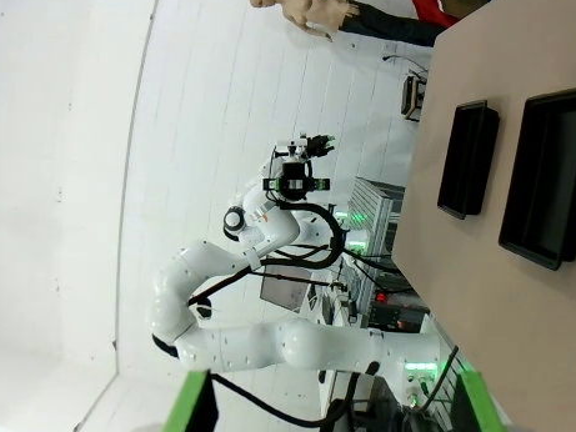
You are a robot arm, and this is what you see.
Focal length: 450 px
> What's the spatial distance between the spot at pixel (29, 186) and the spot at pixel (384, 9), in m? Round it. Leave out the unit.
3.6
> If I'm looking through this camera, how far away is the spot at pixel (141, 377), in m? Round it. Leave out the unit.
4.2
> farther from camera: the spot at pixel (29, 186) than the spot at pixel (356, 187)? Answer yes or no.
yes
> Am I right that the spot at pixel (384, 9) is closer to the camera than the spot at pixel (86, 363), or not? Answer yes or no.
yes
